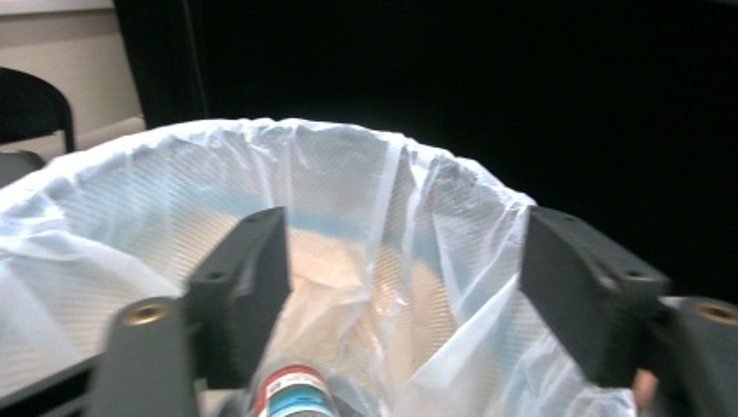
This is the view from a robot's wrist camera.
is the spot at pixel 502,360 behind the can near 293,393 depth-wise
no
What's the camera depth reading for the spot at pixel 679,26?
0.804 m
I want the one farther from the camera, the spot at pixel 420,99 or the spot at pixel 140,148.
the spot at pixel 420,99
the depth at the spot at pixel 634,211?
1.007 m
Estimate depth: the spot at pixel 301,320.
0.299 m
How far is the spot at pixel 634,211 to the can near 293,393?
1.078 m
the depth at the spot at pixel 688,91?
0.844 m
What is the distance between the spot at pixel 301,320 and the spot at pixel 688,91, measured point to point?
1.012 m
